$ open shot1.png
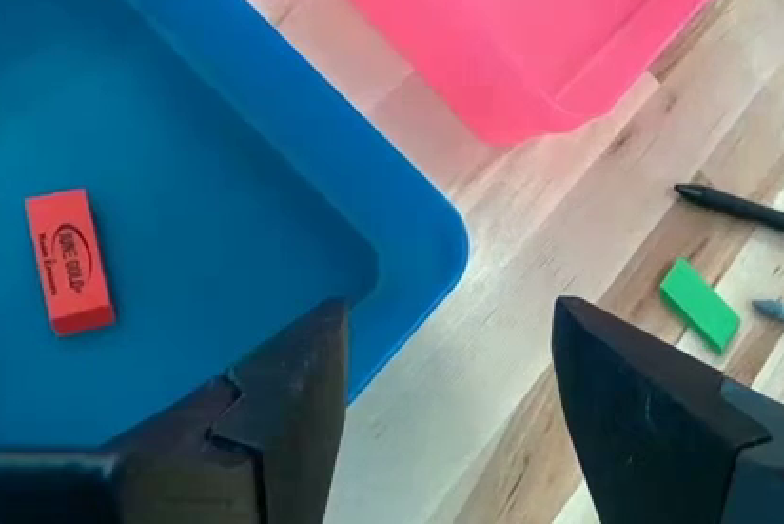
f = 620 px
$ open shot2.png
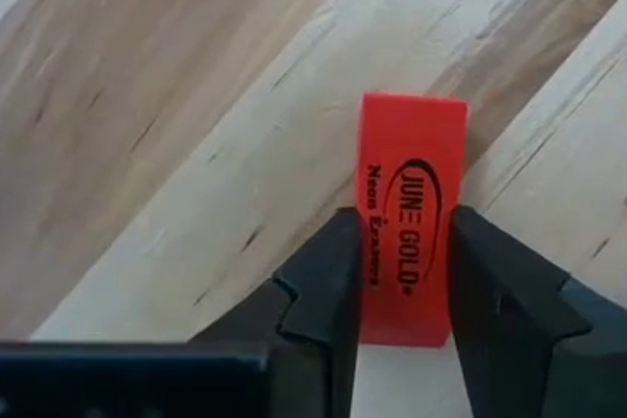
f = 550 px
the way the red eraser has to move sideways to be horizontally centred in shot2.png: left.
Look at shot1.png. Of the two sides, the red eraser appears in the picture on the left.
